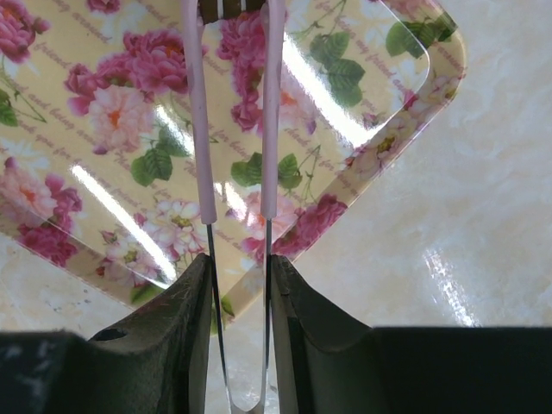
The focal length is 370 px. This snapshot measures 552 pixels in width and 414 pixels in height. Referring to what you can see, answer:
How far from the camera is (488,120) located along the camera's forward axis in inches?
7.84

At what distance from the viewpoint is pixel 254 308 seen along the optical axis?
0.234 metres

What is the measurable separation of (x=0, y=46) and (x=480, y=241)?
27.2cm

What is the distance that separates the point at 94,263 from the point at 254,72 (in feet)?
0.444

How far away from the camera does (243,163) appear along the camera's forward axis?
0.192 m

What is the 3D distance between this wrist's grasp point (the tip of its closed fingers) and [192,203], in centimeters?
6.4

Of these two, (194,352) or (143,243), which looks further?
(143,243)

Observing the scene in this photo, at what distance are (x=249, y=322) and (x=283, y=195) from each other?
0.091 metres

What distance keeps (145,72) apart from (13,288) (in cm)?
15.6

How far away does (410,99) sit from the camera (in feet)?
0.618

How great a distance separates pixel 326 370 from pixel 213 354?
221 millimetres

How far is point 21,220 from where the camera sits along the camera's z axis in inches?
7.46

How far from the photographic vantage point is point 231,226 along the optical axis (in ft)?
0.677

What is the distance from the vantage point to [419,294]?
241mm

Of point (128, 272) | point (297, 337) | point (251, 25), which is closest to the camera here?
point (297, 337)

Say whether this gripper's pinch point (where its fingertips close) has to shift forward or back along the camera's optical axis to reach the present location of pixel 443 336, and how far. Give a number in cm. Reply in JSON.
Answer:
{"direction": "back", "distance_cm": 11.4}

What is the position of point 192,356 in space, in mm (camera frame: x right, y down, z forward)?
(-19, 34, 84)

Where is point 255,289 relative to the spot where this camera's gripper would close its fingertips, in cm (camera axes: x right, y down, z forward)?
(0.0, 2.5, 6.3)

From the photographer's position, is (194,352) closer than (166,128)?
Yes

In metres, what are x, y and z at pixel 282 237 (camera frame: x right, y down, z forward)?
(0.003, 0.017, 0.211)

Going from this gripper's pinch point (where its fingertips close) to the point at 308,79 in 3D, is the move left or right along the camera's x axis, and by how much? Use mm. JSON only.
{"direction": "right", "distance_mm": 27}

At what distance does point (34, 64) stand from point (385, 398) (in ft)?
0.638

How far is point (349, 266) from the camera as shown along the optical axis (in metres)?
0.228

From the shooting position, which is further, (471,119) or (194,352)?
(471,119)

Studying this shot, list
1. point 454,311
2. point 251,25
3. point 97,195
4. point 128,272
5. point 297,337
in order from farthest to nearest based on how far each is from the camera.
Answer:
1. point 454,311
2. point 128,272
3. point 97,195
4. point 251,25
5. point 297,337

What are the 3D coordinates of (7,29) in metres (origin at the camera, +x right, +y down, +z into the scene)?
(-0.119, -0.078, 0.157)

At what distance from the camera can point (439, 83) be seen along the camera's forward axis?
18.2 cm
